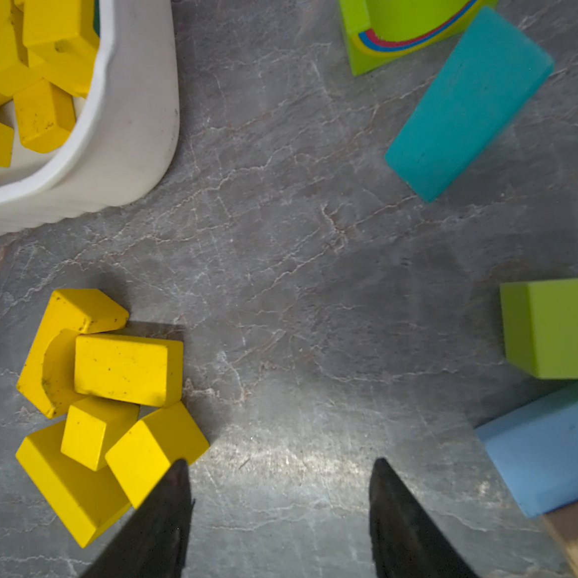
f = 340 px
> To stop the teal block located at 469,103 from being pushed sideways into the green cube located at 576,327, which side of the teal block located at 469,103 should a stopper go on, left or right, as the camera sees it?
right
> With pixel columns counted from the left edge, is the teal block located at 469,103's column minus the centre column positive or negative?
positive
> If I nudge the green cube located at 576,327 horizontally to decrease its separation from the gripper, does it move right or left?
left
